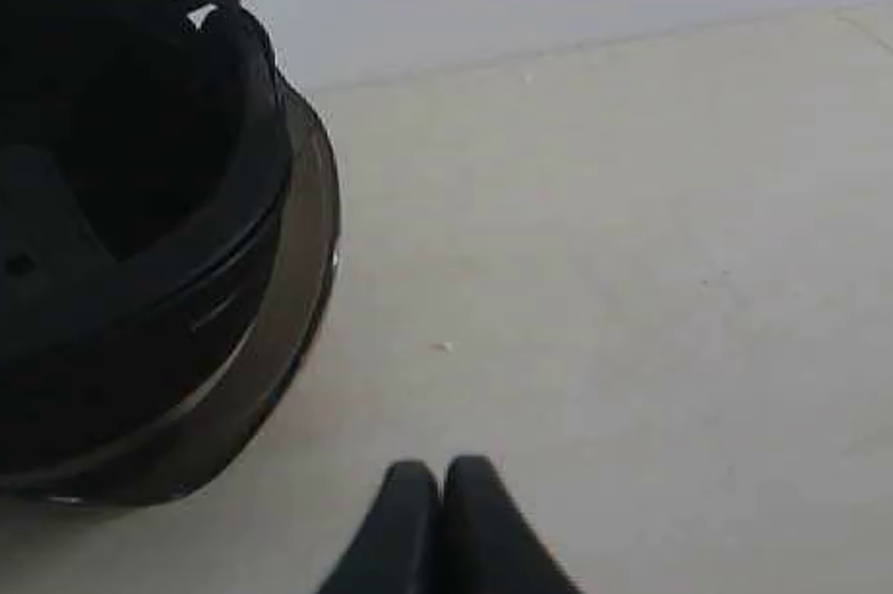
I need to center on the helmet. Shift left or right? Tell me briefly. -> Left, as far as I can tell.
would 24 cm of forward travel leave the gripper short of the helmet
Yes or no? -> No.
